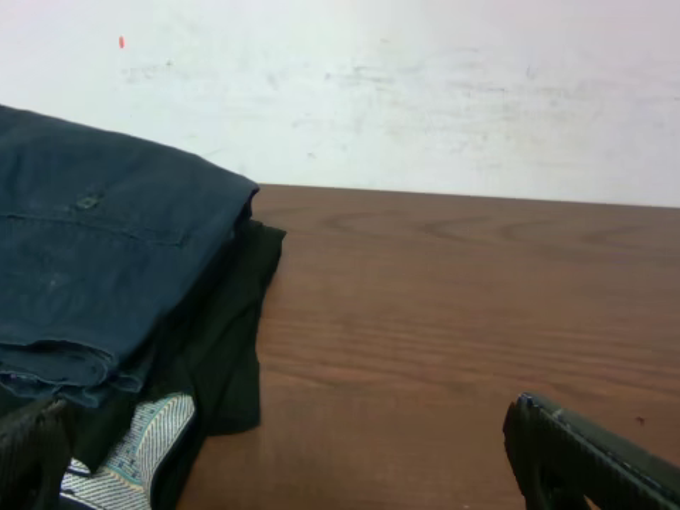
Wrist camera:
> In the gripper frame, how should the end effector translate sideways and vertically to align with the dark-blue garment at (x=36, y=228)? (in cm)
left: 15.2 cm, down: 3.3 cm
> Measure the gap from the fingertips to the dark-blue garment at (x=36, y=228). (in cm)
23.8 cm
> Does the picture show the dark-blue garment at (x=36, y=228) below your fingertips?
no
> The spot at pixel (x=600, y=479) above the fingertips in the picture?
no
